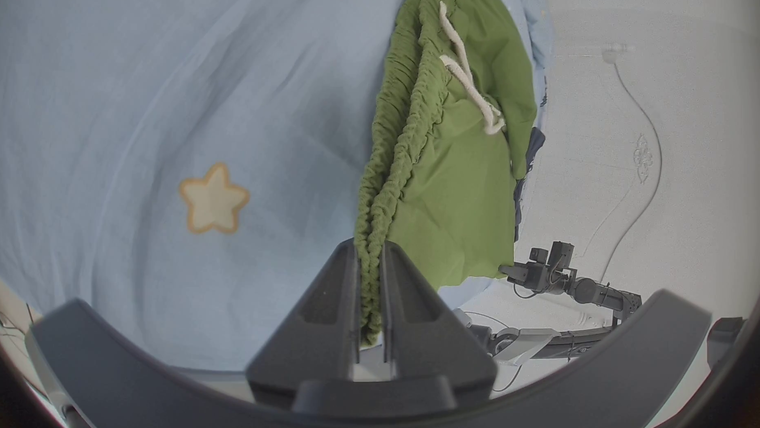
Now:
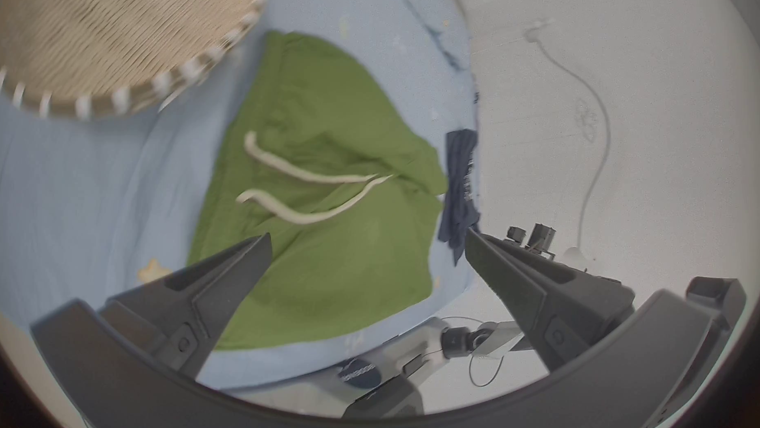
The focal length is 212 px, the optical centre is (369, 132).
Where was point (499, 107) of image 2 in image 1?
[563, 118]
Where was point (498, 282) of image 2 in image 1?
on the gripper
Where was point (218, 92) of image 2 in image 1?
out of view
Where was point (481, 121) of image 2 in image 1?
[542, 127]
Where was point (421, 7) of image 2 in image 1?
out of view
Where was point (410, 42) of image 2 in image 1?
[516, 18]
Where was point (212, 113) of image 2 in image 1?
out of view
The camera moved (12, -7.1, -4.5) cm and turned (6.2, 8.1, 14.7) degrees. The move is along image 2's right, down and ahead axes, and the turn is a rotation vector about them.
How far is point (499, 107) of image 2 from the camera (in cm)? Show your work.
Same point in image 1: (563, 118)
Lens distortion: too large to triangulate
Depth ≈ 102.7 cm
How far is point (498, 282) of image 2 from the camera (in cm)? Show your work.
Same point in image 1: it moves with the camera, so can't triangulate
Depth ≈ 6.2 cm
